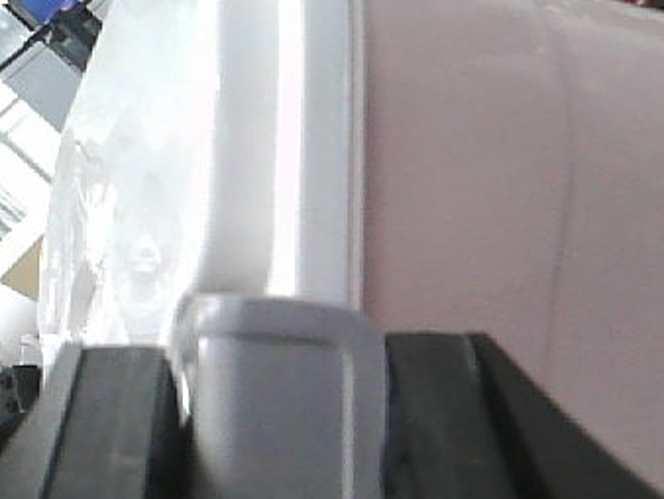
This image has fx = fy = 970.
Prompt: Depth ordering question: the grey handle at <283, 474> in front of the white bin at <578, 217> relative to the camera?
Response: yes

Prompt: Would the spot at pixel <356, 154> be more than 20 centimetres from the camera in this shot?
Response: no

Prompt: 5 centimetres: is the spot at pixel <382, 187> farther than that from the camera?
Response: yes

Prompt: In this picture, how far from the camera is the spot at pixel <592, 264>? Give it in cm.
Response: roughly 14.5 centimetres

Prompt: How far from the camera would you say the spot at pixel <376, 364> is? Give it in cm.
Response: roughly 10.5 centimetres

